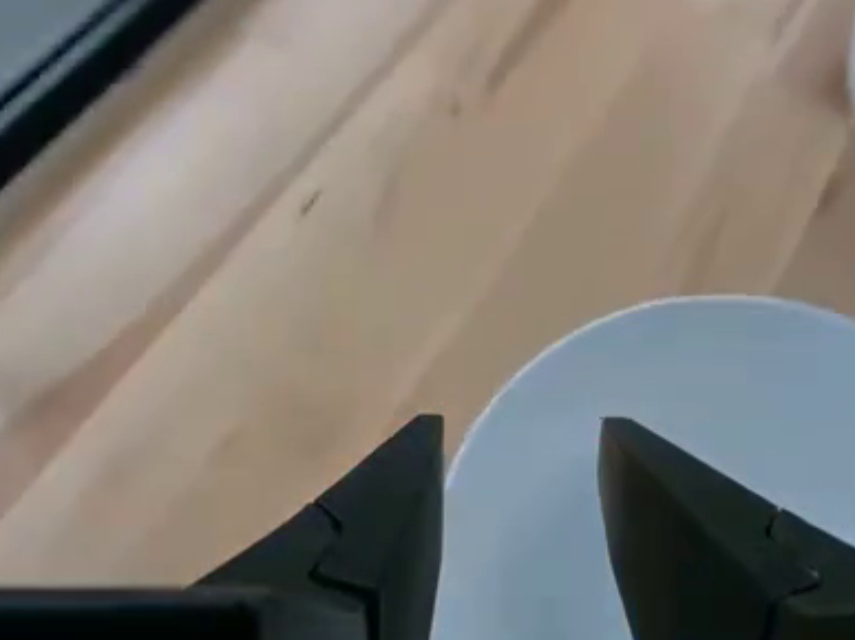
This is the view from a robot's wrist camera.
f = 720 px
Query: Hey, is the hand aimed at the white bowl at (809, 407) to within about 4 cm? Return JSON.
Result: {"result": false}
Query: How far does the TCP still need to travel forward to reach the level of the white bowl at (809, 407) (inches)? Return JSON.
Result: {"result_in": 4.0}
